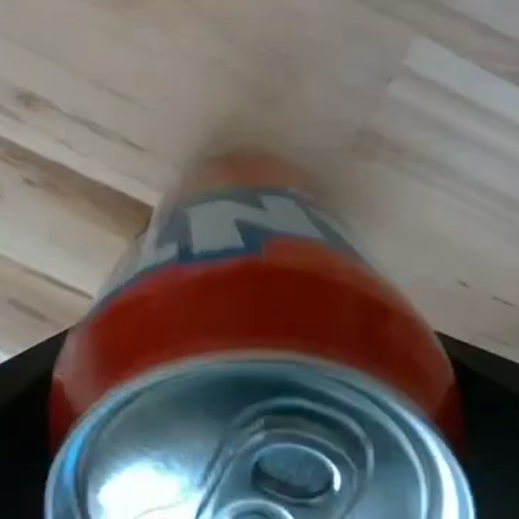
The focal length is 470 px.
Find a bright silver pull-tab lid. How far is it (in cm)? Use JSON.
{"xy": [253, 438], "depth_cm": 6.8}
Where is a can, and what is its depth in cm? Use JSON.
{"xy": [253, 397], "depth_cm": 6.5}
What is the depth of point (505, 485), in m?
0.073
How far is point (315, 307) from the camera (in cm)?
6.4
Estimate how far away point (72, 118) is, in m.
0.162
